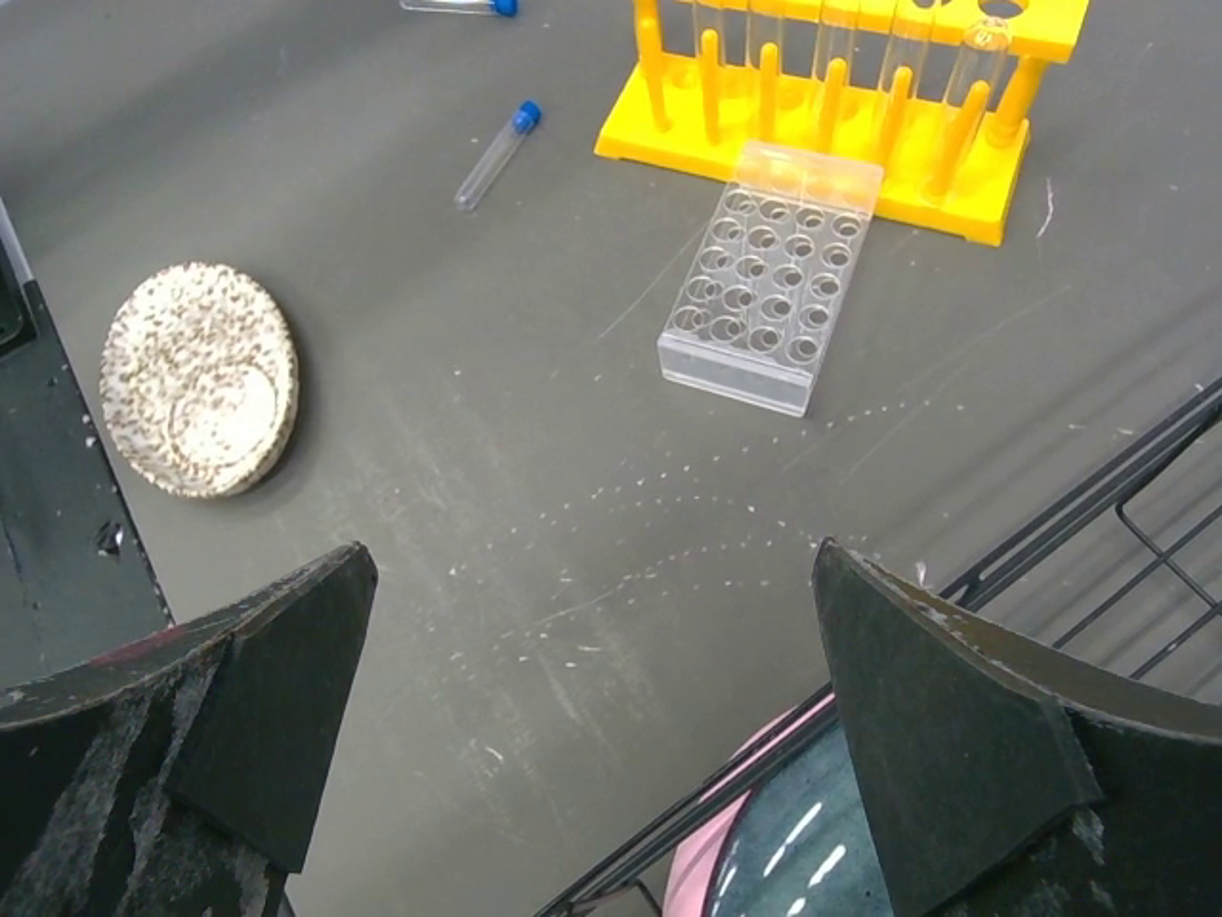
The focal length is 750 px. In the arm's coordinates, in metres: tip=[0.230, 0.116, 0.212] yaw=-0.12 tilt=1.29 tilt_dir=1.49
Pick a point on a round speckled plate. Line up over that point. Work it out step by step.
Round speckled plate: pixel (197, 358)
Where the gripper would land: (651, 694)
Offset right in the picture ~ -0.261 m
Offset up in the picture ~ 0.191 m
Picture right, in the arm's axes = (cos(yaw), sin(yaw)) = (cos(-0.12), sin(-0.12)) = (0.993, -0.120)
Picture up, in the arm's axes = (-sin(yaw), cos(yaw)) = (0.120, 0.993)
Move = offset right * picture right + offset up * picture up = -0.261 * (0.993, -0.120) + 0.191 * (0.120, 0.993) = (-0.236, 0.221) m
New position = tip + move = (0.230, 0.116) + (-0.236, 0.221) = (-0.006, 0.337) m
Distance to move = sqrt((-0.236)**2 + 0.221**2) = 0.323 m
Lined up before moving (within 0.02 m)? 0.323 >= 0.02, so no
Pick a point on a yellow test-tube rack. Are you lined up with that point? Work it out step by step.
Yellow test-tube rack: pixel (684, 115)
Where the gripper would land: (651, 694)
Offset right in the picture ~ 0.028 m
Offset up in the picture ~ 0.325 m
Picture right, in the arm's axes = (cos(yaw), sin(yaw)) = (cos(-0.12), sin(-0.12)) = (0.993, -0.120)
Picture up, in the arm's axes = (-sin(yaw), cos(yaw)) = (0.120, 0.993)
Move = offset right * picture right + offset up * picture up = 0.028 * (0.993, -0.120) + 0.325 * (0.120, 0.993) = (0.067, 0.319) m
New position = tip + move = (0.230, 0.116) + (0.067, 0.319) = (0.297, 0.435) m
Distance to move = sqrt(0.067**2 + 0.319**2) = 0.326 m
Lined up (within 0.02 m)? 0.326 >= 0.02, so no
